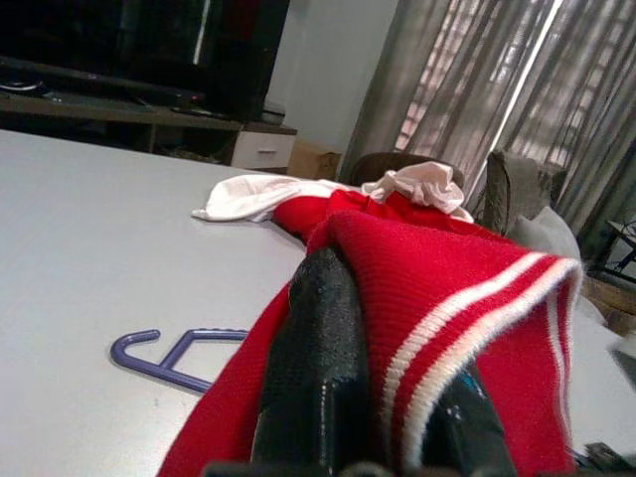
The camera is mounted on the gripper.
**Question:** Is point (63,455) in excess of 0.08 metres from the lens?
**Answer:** yep

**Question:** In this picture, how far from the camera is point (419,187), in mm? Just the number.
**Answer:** 577

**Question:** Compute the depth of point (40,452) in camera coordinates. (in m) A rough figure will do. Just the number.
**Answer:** 0.18

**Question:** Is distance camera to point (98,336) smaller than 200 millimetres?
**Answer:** nope

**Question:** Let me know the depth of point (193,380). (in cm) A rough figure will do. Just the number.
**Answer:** 24

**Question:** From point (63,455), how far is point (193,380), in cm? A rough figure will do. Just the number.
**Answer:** 7

